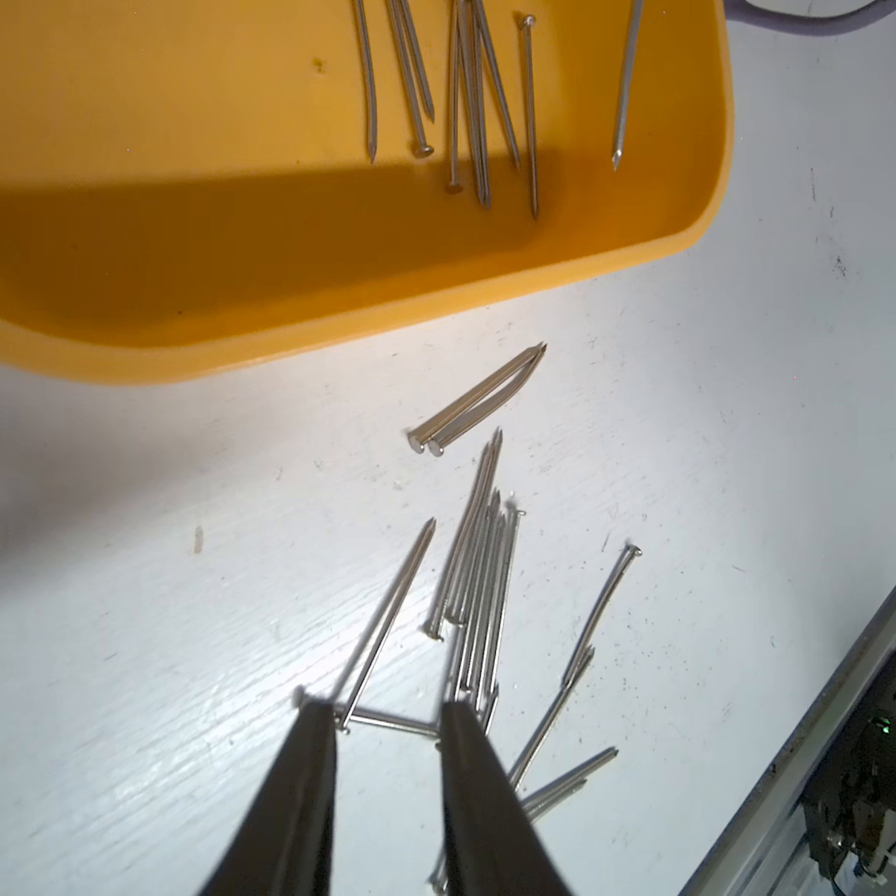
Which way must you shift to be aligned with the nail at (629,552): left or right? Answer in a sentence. For alignment with the nail at (629,552), the direction of travel is right.
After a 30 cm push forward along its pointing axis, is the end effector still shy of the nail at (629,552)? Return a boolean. false
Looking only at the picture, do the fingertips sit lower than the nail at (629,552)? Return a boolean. True.
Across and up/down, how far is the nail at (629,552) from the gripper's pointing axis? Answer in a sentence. The sideways and vertical offset from the gripper's axis to the nail at (629,552) is 11.8 cm to the right and 7.5 cm down.
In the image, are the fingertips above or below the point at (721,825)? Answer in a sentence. The fingertips appear above the point at (721,825) in the image.
